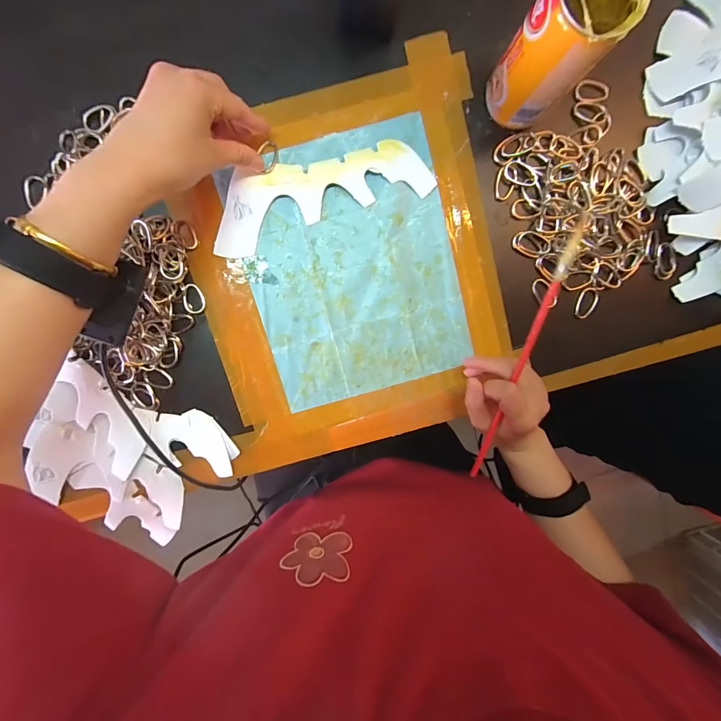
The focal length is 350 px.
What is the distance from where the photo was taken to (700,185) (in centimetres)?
33.5

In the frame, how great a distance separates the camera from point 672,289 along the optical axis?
37.7cm

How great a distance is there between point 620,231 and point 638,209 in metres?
0.026

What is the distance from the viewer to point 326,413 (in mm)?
373

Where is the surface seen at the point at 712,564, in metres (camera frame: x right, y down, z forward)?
(1.162, 0.673, 1.148)

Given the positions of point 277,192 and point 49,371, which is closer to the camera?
point 49,371

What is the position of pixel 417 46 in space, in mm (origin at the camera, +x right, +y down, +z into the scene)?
(54, -297, 336)

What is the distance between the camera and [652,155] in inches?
14.35

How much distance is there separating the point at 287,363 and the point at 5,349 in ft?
0.668

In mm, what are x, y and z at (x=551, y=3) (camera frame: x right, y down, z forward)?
(128, -241, 238)

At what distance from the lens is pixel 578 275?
374 millimetres

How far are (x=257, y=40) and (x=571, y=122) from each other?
12.32 inches

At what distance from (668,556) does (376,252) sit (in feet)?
5.268

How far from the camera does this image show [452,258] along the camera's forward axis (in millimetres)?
362

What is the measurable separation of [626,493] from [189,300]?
159.4cm

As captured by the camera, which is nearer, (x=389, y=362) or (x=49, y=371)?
(x=49, y=371)

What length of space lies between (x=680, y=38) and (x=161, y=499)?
68.7cm

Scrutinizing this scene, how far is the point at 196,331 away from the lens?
35.8 cm

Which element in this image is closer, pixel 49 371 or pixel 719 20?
pixel 49 371

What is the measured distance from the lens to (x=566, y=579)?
0.245 m

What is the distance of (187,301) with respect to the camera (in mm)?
349
